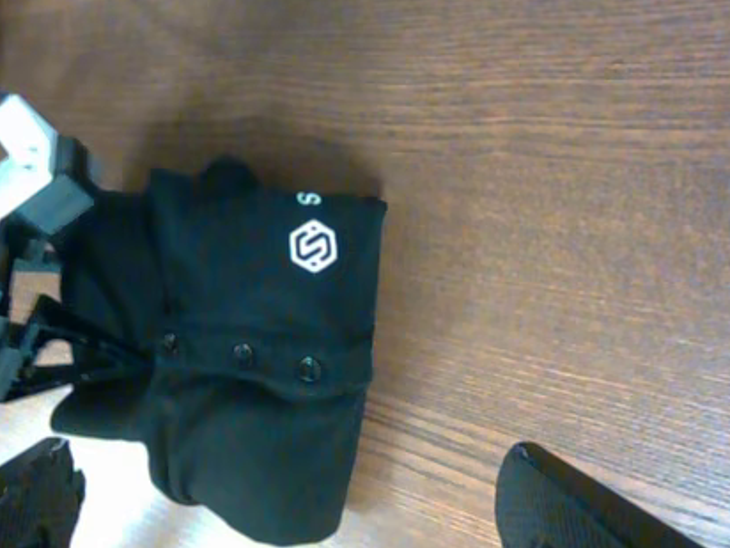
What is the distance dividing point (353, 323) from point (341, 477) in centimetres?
8.8

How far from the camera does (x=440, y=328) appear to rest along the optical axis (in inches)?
12.09

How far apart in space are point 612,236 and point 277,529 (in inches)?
8.59

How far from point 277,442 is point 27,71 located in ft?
1.228

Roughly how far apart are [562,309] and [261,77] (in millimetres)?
214

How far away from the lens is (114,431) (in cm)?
30.3

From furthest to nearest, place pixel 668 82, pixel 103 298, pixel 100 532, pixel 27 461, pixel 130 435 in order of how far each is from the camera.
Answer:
1. pixel 100 532
2. pixel 103 298
3. pixel 130 435
4. pixel 668 82
5. pixel 27 461

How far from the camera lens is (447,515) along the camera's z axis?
0.314m

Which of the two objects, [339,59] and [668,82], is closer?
[668,82]

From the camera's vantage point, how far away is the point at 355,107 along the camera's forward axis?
317 millimetres

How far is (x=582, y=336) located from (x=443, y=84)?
0.138 m

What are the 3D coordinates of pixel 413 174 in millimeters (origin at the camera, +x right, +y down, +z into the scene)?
(24, -52, 307)

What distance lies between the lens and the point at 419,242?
309mm

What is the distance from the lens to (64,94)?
0.420 m

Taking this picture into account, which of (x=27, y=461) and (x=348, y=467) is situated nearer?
(x=27, y=461)

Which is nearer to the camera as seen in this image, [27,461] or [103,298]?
[27,461]

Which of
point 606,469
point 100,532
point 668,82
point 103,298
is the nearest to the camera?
point 668,82

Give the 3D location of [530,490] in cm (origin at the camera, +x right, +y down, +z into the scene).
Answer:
(2.4, 3.2, 8.8)

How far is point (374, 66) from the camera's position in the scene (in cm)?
31.1

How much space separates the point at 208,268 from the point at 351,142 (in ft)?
0.346

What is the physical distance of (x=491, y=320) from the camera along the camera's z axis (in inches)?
11.64

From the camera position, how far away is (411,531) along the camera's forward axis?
1.062 ft

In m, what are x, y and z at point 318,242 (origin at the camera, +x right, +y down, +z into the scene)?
(-0.024, -0.016, 0.280)
